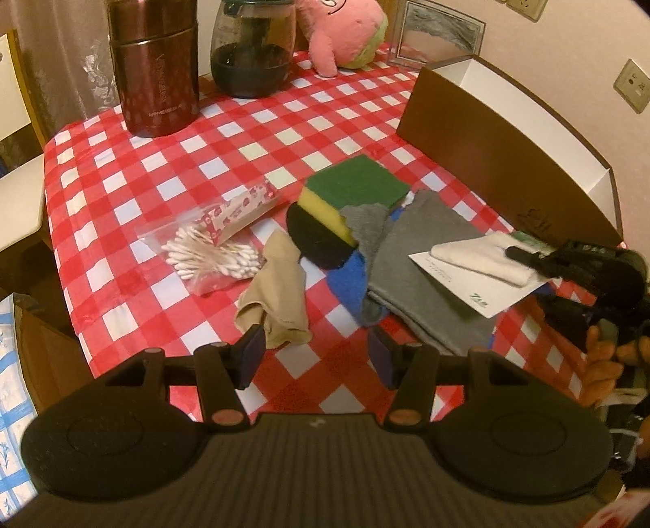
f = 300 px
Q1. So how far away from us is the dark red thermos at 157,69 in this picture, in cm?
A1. ~25.9 centimetres

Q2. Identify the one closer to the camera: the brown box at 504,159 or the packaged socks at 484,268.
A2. the packaged socks

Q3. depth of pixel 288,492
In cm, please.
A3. ~4.0 centimetres

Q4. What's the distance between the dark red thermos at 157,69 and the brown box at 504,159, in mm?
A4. ~422 millimetres

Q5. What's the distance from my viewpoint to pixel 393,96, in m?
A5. ~0.464 metres

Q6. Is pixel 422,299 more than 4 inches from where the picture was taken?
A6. yep

